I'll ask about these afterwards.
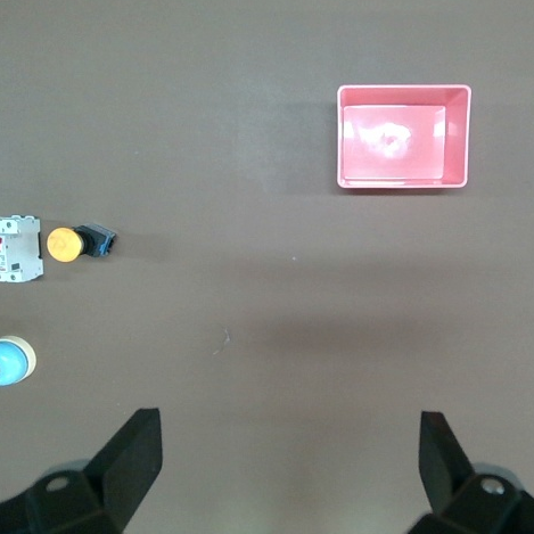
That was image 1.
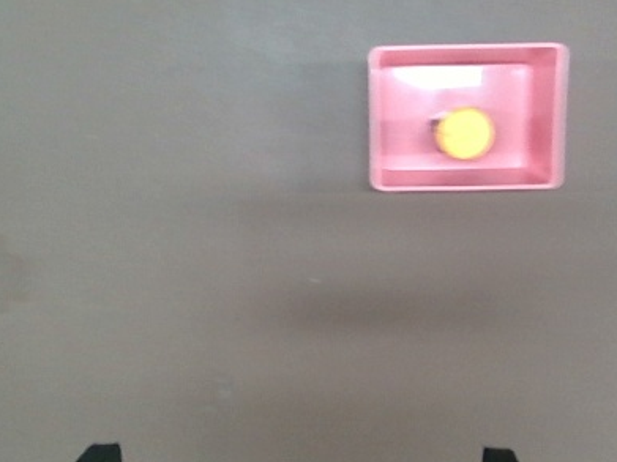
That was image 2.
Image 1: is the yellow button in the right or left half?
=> Left.
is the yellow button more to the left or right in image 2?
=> Right.
